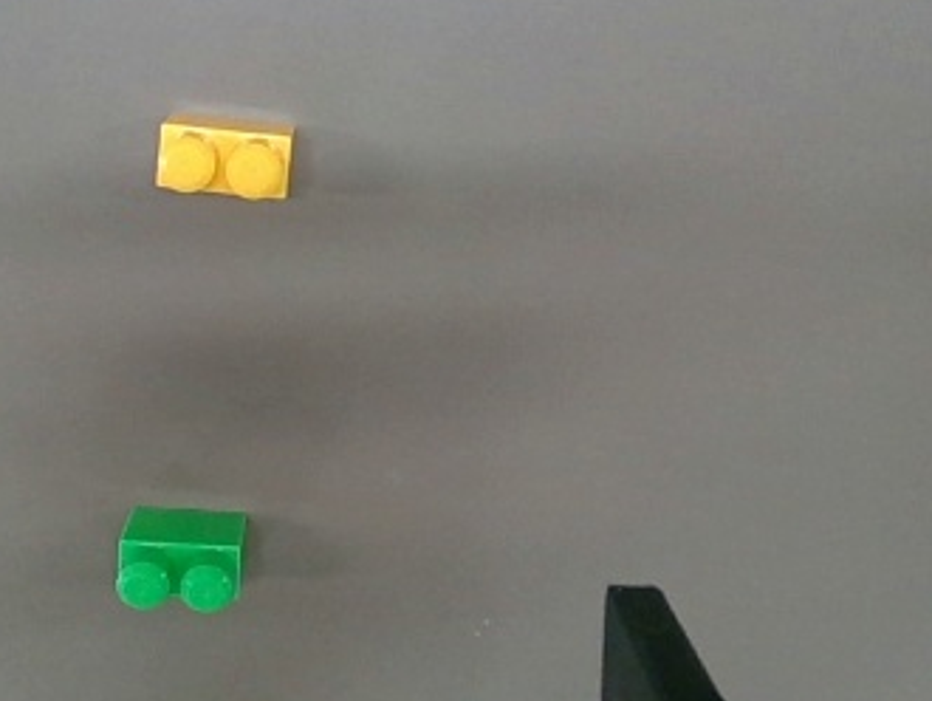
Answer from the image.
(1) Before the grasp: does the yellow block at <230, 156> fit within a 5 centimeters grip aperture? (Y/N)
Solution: Y
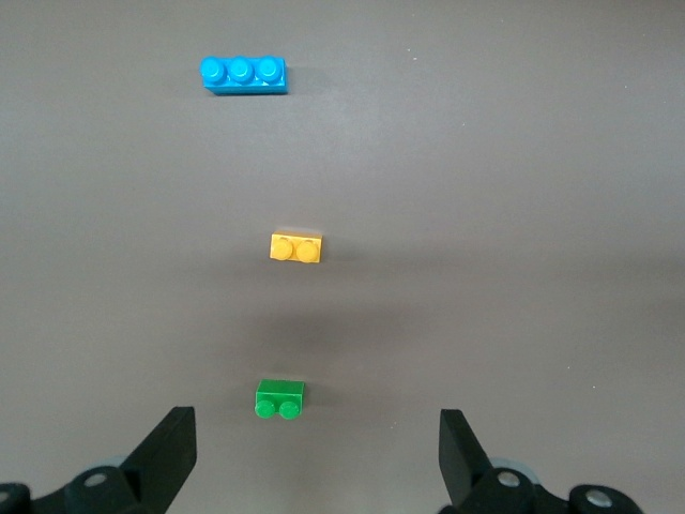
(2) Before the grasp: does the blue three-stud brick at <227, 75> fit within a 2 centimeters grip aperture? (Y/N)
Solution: N
